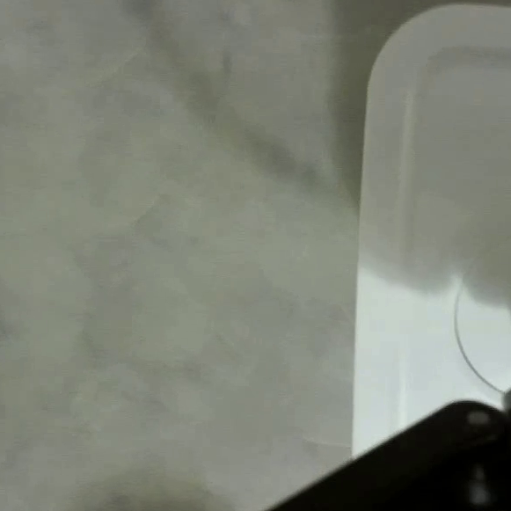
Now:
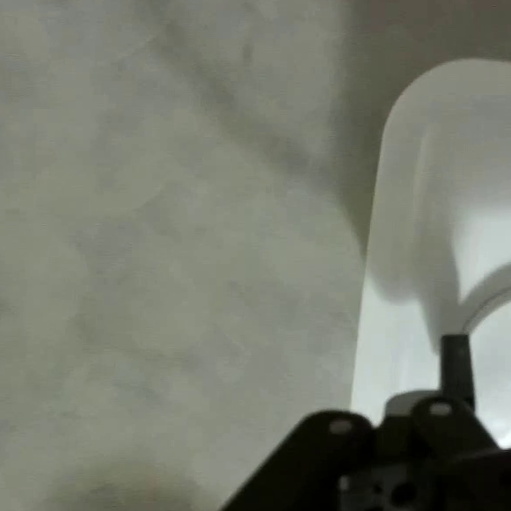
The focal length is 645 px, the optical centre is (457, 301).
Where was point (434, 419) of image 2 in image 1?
on the gripper
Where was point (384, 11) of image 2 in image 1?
[358, 10]
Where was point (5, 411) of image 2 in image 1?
[19, 430]
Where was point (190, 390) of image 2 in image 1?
[196, 399]
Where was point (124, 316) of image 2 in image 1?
[126, 330]
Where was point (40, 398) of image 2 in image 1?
[51, 416]
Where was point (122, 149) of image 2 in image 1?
[113, 166]
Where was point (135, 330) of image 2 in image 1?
[138, 343]
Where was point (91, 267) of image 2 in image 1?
[91, 284]
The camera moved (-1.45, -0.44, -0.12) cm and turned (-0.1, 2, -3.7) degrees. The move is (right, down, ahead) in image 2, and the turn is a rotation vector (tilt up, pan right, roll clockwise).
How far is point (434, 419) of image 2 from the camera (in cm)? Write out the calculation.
Match in image 1: it moves with the camera, so can't triangulate
Depth ≈ 12.1 cm
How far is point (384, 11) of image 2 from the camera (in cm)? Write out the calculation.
Match in image 1: (358, 10)
Lens distortion: small
Corrected for the turn = (358, 10) rotated by (0.1, -2, 3.7) degrees = (354, 0)
Shift in x = 354 − 384 = -30 px
Pixels from centre = 354 − 457 = -103 px
Depth = (focal length × move right − pixels from centre × move ahead) / shift = (645 × (-1.45) − (-103) × (-0.12)) / (-30) = (-935.25 − 12.36) / (-30) = -947.61 / (-30) = 31.6 cm
